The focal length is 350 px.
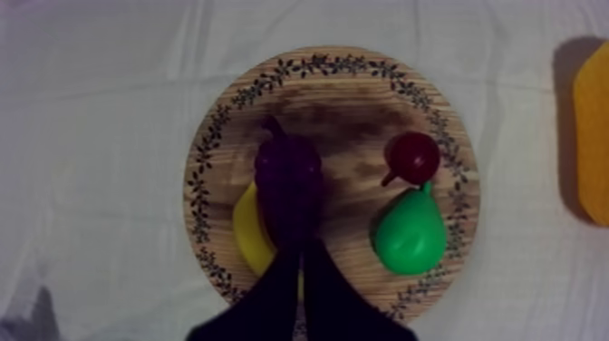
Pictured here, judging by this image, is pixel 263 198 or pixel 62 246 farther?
pixel 62 246

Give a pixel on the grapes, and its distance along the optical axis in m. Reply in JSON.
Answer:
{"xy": [286, 177], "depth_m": 0.307}

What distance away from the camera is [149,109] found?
0.383 metres

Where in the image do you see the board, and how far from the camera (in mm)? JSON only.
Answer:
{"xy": [349, 119], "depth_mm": 350}

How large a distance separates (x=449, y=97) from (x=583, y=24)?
229 millimetres

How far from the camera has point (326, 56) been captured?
0.346 meters

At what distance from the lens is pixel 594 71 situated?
0.833 feet

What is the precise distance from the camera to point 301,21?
0.364m

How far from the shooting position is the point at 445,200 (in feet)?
1.074

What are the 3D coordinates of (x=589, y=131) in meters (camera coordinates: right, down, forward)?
(0.285, -0.042, 0.282)

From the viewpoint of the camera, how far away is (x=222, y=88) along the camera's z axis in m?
0.372

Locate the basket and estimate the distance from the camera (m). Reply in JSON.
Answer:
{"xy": [593, 136], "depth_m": 0.273}

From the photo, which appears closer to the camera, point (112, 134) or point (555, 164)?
point (555, 164)

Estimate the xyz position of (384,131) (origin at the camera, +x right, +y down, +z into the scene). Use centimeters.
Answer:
(7.0, -4.0, 34.5)

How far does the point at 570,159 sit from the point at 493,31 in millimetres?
169

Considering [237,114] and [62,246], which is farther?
[62,246]

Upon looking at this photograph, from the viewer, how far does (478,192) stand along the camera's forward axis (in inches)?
12.64

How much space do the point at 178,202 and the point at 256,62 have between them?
0.178 metres

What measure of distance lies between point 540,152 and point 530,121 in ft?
0.116

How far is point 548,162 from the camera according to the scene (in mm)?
324
